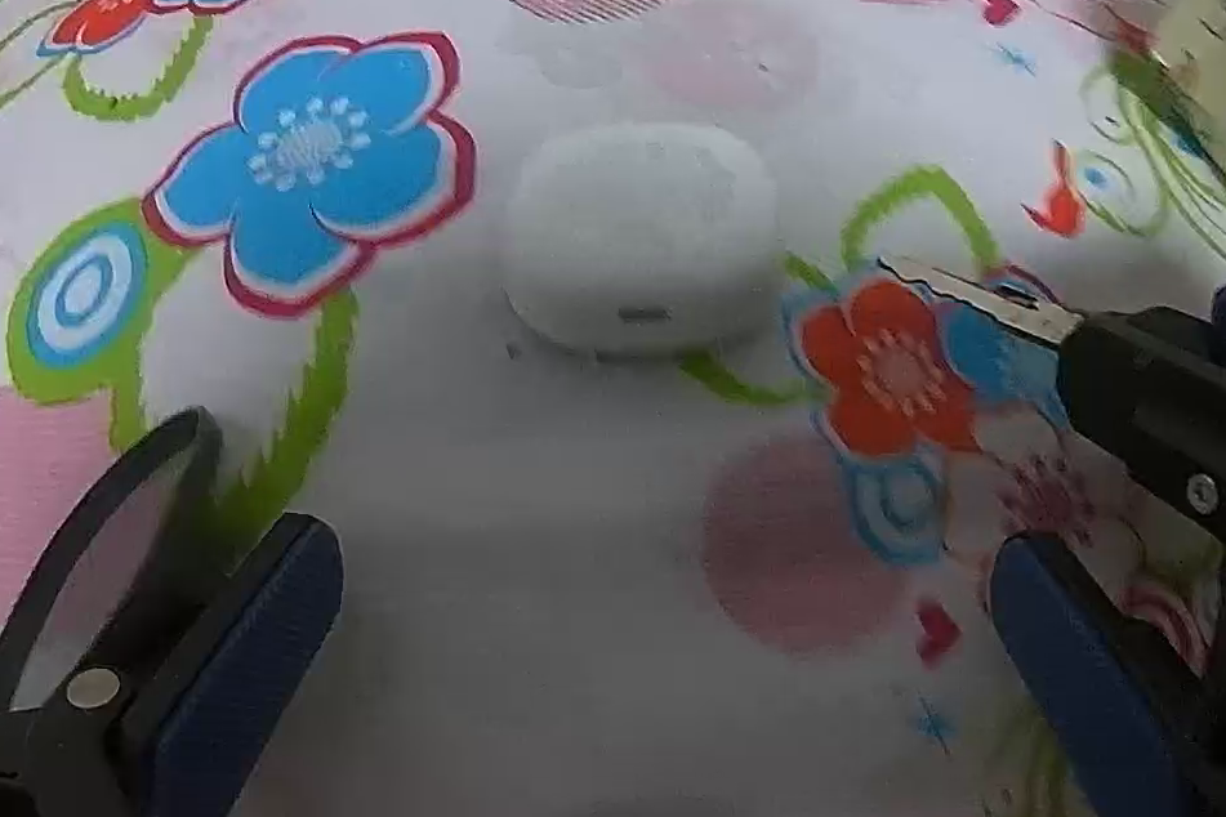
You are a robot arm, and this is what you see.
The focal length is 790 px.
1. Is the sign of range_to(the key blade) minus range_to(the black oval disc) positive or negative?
positive
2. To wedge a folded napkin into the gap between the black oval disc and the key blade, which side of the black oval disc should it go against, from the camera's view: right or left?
right
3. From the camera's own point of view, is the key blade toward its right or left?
right
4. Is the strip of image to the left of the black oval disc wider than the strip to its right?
no
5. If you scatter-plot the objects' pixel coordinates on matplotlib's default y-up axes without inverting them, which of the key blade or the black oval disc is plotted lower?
the key blade
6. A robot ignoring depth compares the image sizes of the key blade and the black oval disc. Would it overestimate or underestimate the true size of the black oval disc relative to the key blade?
overestimate
